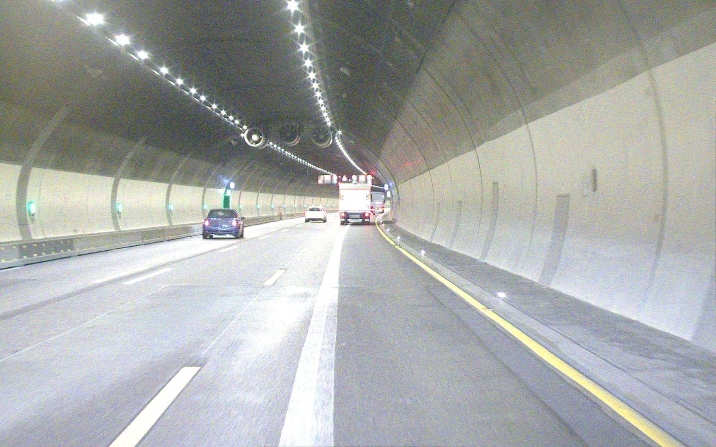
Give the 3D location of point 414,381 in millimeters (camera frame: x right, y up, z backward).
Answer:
(512, -1400, -11083)

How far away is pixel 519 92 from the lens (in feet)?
83.8

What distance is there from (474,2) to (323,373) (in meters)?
13.3

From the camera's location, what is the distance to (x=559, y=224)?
916 inches

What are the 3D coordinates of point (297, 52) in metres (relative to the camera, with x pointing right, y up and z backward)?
(-2.43, 6.93, -53.42)

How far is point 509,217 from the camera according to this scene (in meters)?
30.9

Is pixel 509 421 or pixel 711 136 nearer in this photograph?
pixel 509 421

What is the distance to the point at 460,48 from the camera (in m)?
28.7

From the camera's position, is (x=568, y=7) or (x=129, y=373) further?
(x=568, y=7)

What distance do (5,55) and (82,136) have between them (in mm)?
17375

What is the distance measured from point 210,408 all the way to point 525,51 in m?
14.3

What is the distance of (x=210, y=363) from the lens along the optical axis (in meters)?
12.1

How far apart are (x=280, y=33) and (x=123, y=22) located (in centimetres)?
705

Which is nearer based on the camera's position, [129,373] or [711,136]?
[129,373]

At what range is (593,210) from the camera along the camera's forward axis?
66.0 feet

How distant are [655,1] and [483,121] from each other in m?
19.1

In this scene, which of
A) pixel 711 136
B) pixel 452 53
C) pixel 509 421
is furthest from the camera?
pixel 452 53

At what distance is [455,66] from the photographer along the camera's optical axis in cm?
3129

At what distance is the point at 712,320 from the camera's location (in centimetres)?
1269

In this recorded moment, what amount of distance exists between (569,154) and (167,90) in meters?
41.2

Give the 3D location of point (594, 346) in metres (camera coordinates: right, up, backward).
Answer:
(2.47, -1.31, -13.19)

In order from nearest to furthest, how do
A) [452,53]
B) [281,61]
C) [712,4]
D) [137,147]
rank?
[712,4] < [452,53] < [281,61] < [137,147]

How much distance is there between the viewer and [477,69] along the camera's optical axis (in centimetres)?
2901
